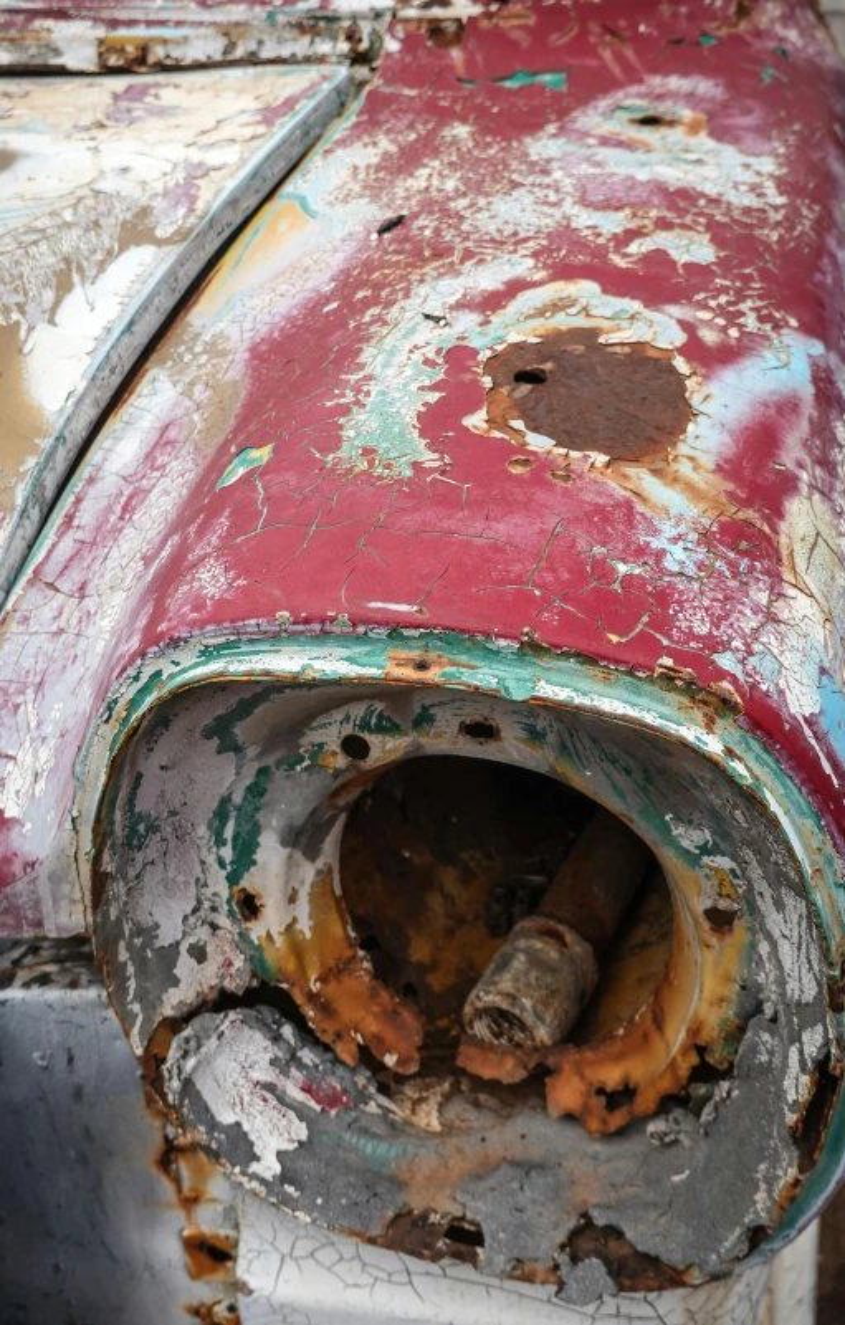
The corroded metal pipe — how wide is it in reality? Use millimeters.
46 millimetres
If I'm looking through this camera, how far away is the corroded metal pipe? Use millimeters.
1042 millimetres
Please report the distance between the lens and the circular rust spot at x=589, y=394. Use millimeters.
906 millimetres
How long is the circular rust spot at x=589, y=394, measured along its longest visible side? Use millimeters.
93 millimetres
